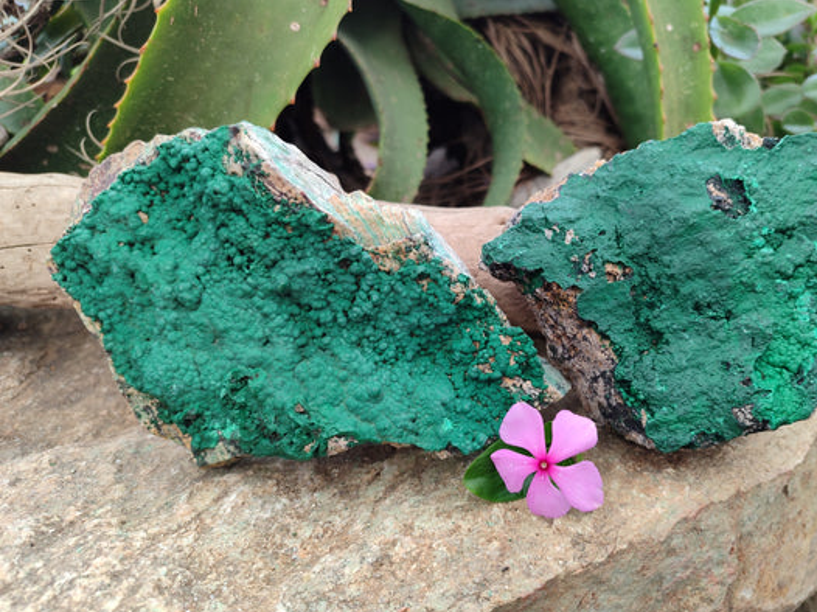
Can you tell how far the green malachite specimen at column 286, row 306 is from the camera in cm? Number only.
41.5
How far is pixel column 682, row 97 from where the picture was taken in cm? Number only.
53.1
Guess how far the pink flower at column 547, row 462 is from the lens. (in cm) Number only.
41.7
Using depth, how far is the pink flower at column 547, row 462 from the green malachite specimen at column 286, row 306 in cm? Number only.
9.9
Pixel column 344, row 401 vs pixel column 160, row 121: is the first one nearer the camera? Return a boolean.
true
